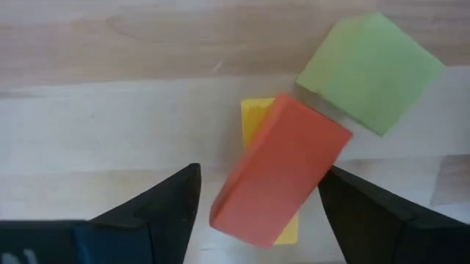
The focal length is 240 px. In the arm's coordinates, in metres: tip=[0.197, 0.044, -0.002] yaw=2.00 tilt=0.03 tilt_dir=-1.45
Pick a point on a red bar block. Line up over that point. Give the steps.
Red bar block: at (297, 144)
Spot straight below the gripper: (260, 175)
Error right in the picture ~ 0.013 m
Error up in the picture ~ 0.021 m
Picture right, in the arm's axes = (cos(yaw), sin(yaw)) = (cos(2.00), sin(2.00)) = (-0.416, 0.909)
Picture up, in the arm's axes = (-sin(yaw), cos(yaw)) = (-0.909, -0.416)
Move = error right * picture right + error up * picture up = 0.013 * (-0.416, 0.909) + 0.021 * (-0.909, -0.416) = (-0.024, 0.003) m
Target = tip + move = (0.197, 0.044) + (-0.024, 0.003) = (0.173, 0.047) m
Distance to move = sqrt((-0.024)**2 + 0.003**2) = 0.024 m
Lined up before moving (within 0.02 m)? 0.024 >= 0.02, so no
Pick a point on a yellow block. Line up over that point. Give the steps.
Yellow block: at (255, 106)
Spot straight below the gripper: (260, 175)
Error right in the picture ~ -0.002 m
Error up in the picture ~ 0.029 m
Picture right, in the arm's axes = (cos(yaw), sin(yaw)) = (cos(2.00), sin(2.00)) = (-0.416, 0.909)
Picture up, in the arm's axes = (-sin(yaw), cos(yaw)) = (-0.909, -0.416)
Move = error right * picture right + error up * picture up = -0.002 * (-0.416, 0.909) + 0.029 * (-0.909, -0.416) = (-0.026, -0.014) m
Target = tip + move = (0.197, 0.044) + (-0.026, -0.014) = (0.171, 0.030) m
Distance to move = sqrt((-0.026)**2 + (-0.014)**2) = 0.030 m
Lined up before moving (within 0.02 m)? 0.030 >= 0.02, so no
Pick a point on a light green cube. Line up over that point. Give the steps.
Light green cube: at (371, 70)
Spot straight below the gripper: (260, 175)
Error right in the picture ~ 0.038 m
Error up in the picture ~ 0.047 m
Picture right, in the arm's axes = (cos(yaw), sin(yaw)) = (cos(2.00), sin(2.00)) = (-0.416, 0.909)
Picture up, in the arm's axes = (-sin(yaw), cos(yaw)) = (-0.909, -0.416)
Move = error right * picture right + error up * picture up = 0.038 * (-0.416, 0.909) + 0.047 * (-0.909, -0.416) = (-0.059, 0.015) m
Target = tip + move = (0.197, 0.044) + (-0.059, 0.015) = (0.138, 0.059) m
Distance to move = sqrt((-0.059)**2 + 0.015**2) = 0.061 m
Lined up before moving (within 0.02 m)? 0.061 >= 0.02, so no
